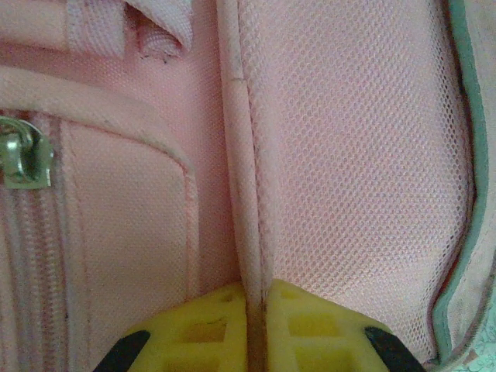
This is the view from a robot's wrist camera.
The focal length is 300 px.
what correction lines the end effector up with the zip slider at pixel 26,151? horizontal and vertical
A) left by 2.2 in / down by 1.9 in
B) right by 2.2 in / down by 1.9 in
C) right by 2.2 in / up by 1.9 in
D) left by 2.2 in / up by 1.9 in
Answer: D) left by 2.2 in / up by 1.9 in
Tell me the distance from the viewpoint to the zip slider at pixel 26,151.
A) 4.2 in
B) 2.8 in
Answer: B) 2.8 in
